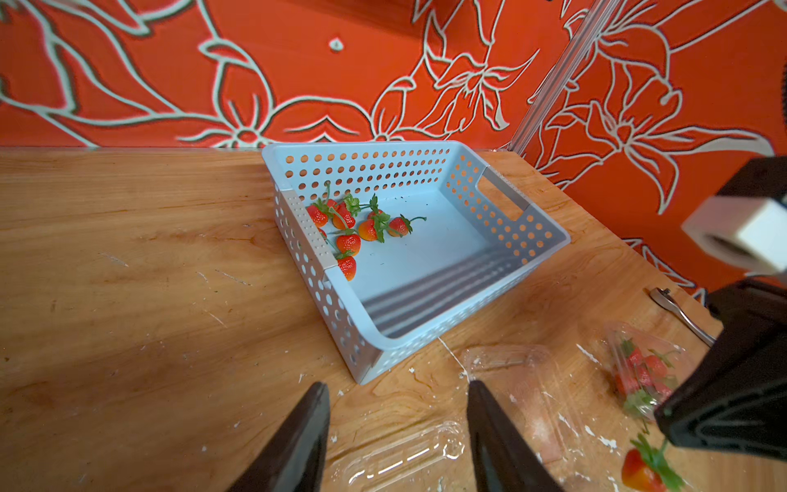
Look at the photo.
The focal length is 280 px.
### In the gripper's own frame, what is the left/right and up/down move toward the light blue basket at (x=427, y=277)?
Right: 3.6 centimeters; down: 9.5 centimeters.

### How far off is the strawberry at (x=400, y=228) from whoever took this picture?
34.5 centimeters.

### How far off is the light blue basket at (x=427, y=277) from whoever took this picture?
32.2 centimeters.

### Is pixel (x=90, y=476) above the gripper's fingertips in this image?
No.

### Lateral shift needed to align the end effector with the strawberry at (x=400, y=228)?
Right: 0.5 centimeters.

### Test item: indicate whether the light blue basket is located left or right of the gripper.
Right.

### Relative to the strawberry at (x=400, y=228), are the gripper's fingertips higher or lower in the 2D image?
Lower.

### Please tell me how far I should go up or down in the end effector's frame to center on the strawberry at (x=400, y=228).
Down: 5.7 centimeters.

